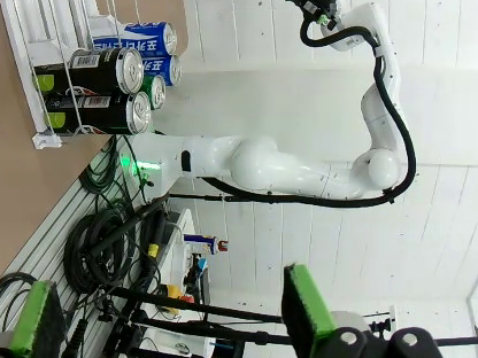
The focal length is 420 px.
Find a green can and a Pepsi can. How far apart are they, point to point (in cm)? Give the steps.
Green can: pixel (153, 85), depth: about 56.1 cm
Pepsi can: pixel (153, 39), depth: about 59.9 cm
Gap across the image: about 7.6 cm
Depth gap = 59.9 - 56.1 = 3.8 cm
Distance = sqrt(gap across the image^2 + depth gap^2) = sqrt(7.6^2 + 3.8^2) = 8.5 cm
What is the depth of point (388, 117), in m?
0.958
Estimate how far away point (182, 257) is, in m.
1.345
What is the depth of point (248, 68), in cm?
211.9
